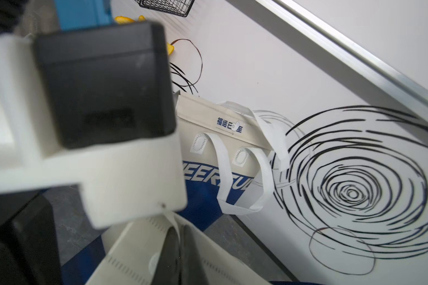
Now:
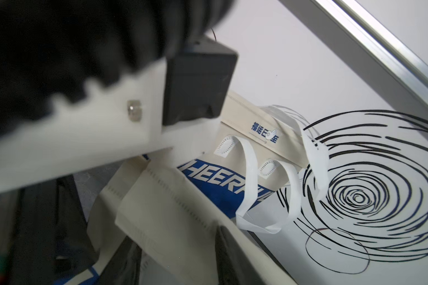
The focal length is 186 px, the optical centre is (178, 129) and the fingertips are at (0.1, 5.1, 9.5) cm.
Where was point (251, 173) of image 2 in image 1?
[223, 162]
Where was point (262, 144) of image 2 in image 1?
[230, 136]
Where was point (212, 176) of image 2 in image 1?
[194, 173]
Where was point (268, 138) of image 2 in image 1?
[233, 129]
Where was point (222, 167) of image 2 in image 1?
[201, 164]
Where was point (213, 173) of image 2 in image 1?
[194, 171]
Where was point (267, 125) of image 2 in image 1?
[230, 119]
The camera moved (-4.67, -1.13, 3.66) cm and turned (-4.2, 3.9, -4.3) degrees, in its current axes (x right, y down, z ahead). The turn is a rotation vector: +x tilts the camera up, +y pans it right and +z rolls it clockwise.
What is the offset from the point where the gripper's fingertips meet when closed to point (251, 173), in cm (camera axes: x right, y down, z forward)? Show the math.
Same point in image 1: (223, 162)
Lens distortion: small
Corrected for the turn = (223, 162) rotated by (4.2, -3.9, 4.3) degrees = (207, 150)
Shift in x = 207 - 251 = -44 px
Pixels from centre = 207 - 178 = 29 px
Depth = (focal length × move right - pixels from centre × move ahead) / shift = (186 × (-4.67) - 29 × 3.66) / (-44) = (-868.62 - 106.14) / (-44) = -974.76 / (-44) = 22.2 cm
Right of the camera ≈ 8.7 cm
Down from the camera ≈ 5.0 cm
Offset = (right, down, depth) - fingertips = (8.7, 5.0, 22.2) - (0.1, 5.1, 9.5) = (8.6, -0.1, 12.7) cm
Would closing now pinch that exact spot? no
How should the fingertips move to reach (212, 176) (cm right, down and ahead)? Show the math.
Same point in image 1: (194, 173)
Lens distortion: small
Corrected for the turn = (194, 173) rotated by (4.2, -3.9, 4.3) degrees = (178, 159)
Shift in x = 178 - 212 = -34 px
Pixels from centre = 178 - 178 = 0 px
Depth = (focal length × move right - pixels from centre × move ahead) / shift = (186 × (-4.67) - 0 × 3.66) / (-34) = (-868.62 - 0) / (-34) = -868.62 / (-34) = 25.5 cm
Right of the camera ≈ 4.6 cm
Down from the camera ≈ 6.1 cm
Offset = (right, down, depth) - fingertips = (4.6, 6.1, 25.5) - (0.1, 5.1, 9.5) = (4.5, 1.0, 16.0) cm
Would closing now pinch that exact spot? no
